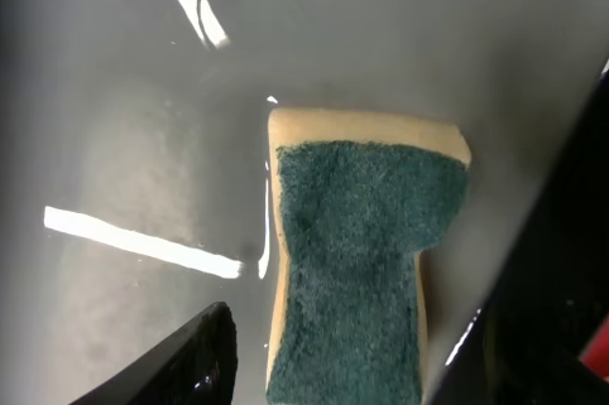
Compute the displacement from the fingertips to the sponge in the end-effector frame. Use centimetres. 0.3 centimetres right, 3.1 centimetres up and 2.0 centimetres forward to reach the sponge.
